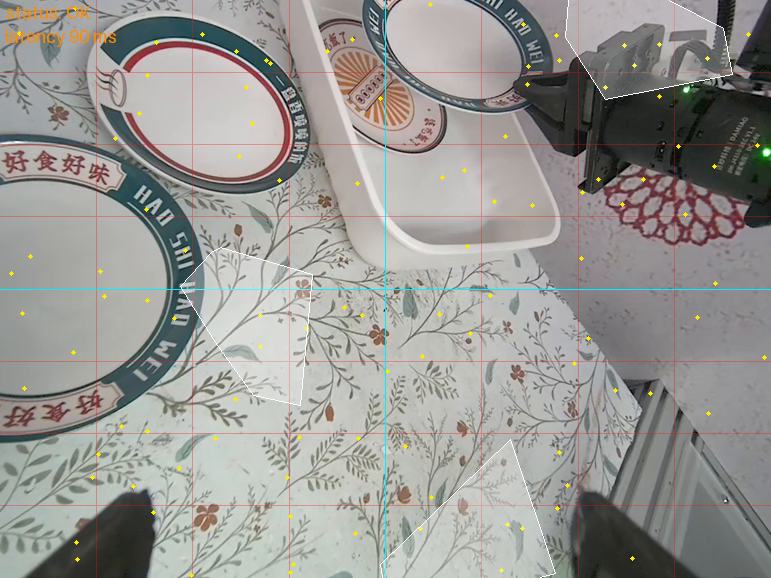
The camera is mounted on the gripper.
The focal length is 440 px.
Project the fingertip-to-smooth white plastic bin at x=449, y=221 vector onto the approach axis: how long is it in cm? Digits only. 38.4
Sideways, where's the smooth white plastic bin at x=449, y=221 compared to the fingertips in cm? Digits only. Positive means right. 8.9
